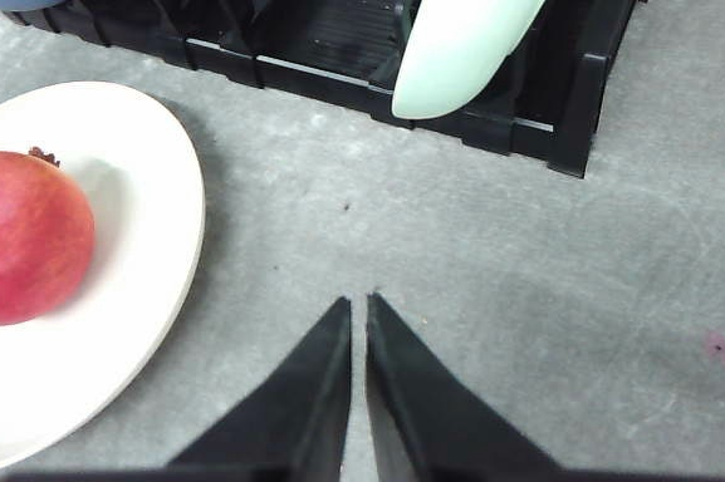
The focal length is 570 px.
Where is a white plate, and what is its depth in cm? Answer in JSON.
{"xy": [24, 382], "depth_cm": 26.5}
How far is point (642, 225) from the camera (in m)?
0.233
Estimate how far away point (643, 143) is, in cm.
25.0
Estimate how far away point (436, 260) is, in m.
0.248
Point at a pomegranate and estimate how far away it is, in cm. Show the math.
Position in the image: (18, 217)
Endpoints: (19, 153), (19, 321)
Span in the image = 321 - 153 = 168 px
True span ≈ 7.5 cm
Distance = focal length · true span / span in the image = 570 · 7.5 / 168 = 25.4 cm
